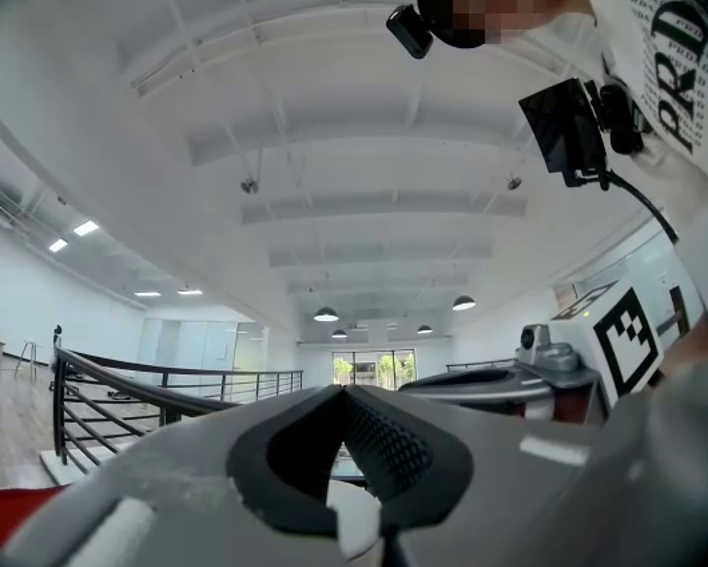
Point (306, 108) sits 168 cm from the camera.
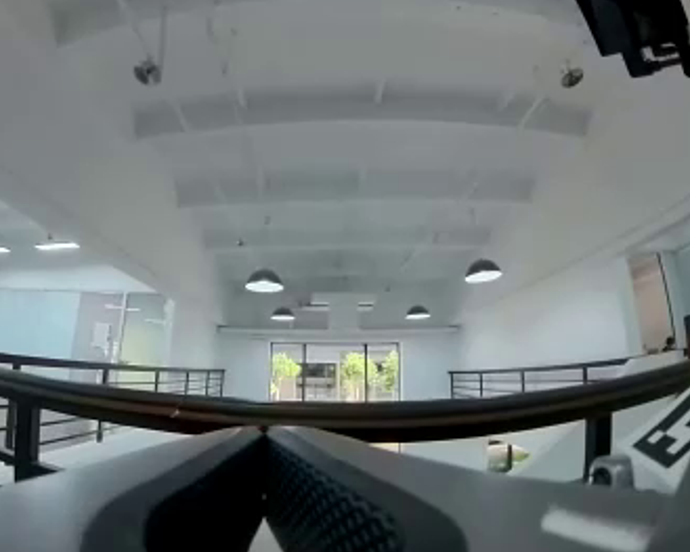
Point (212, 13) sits 181 cm from the camera.
